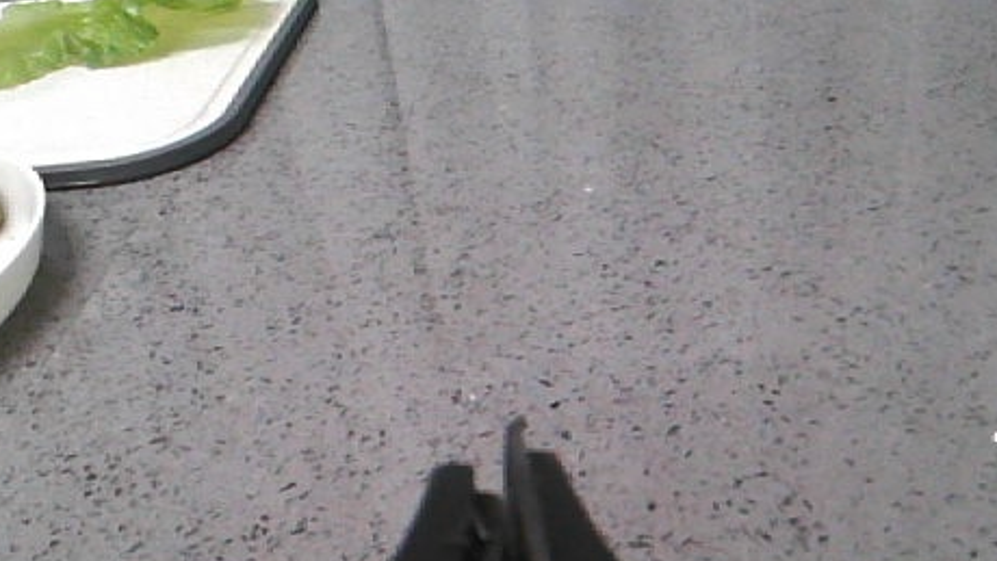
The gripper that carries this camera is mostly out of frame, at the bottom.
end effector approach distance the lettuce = 16 inches
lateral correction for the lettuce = Left
